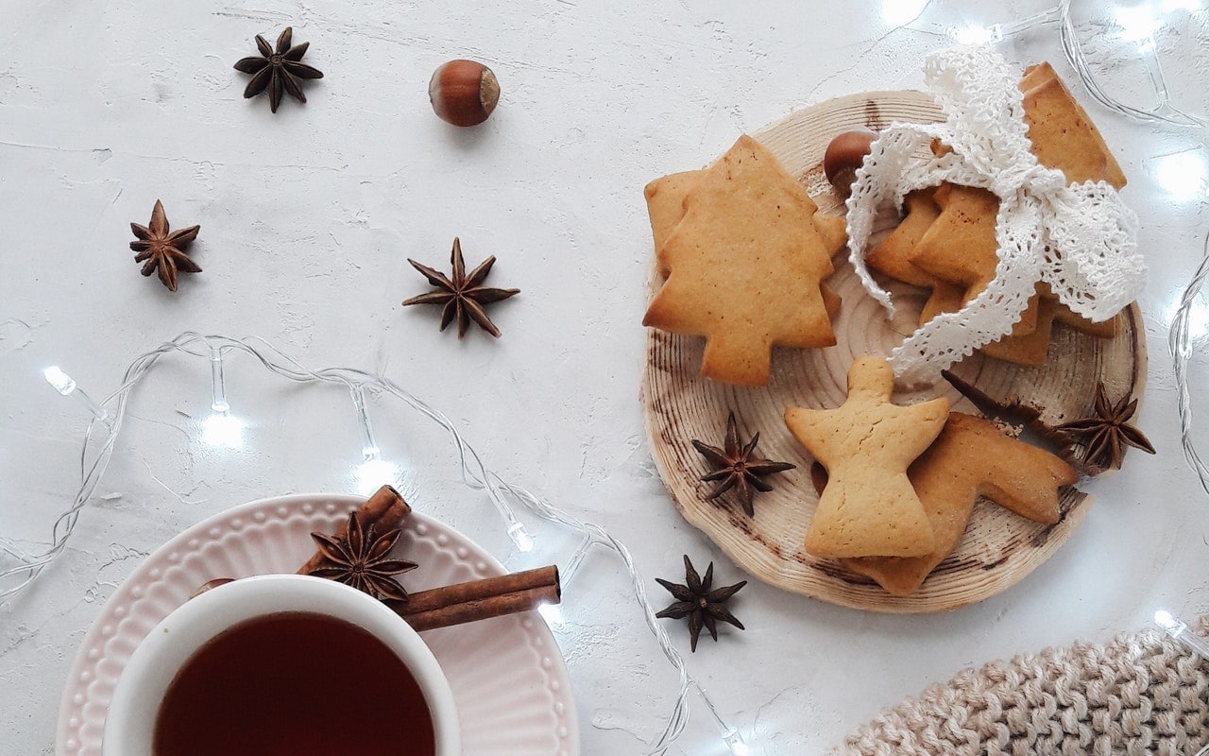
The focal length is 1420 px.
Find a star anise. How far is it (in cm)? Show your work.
Location: (462, 293)
Edges: (408, 260), (499, 329)
Apparent size = sqrt((499 - 408)**2 + (329 - 260)**2) = 114 px
True size ~ 3.2 cm
Depth = focal length * true size / apparent size = 1420 * 3.2 / 114 = 39.9 cm
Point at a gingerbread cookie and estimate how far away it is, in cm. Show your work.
Location: (745, 267)
Edges: (740, 384), (752, 139)
Apparent size = sqrt((752 - 740)**2 + (384 - 139)**2) = 245 px
True size ~ 6.5 cm
Depth = focal length * true size / apparent size = 1420 * 6.5 / 245 = 37.7 cm
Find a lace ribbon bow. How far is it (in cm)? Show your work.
Location: (1024, 219)
Edges: (925, 64), (1089, 318)
Apparent size = sqrt((1089 - 925)**2 + (318 - 64)**2) = 302 px
True size ~ 7.9 cm
Depth = focal length * true size / apparent size = 1420 * 7.9 / 302 = 37.1 cm
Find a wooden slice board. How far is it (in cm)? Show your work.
Location: (825, 386)
Edges: (652, 288), (1083, 513)
Apparent size = sqrt((1083 - 652)**2 + (513 - 288)**2) = 486 px
True size ~ 13.5 cm
Depth = focal length * true size / apparent size = 1420 * 13.5 / 486 = 39.4 cm
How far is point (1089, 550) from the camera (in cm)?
40.0
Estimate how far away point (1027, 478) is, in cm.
37.8
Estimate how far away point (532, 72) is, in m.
0.417
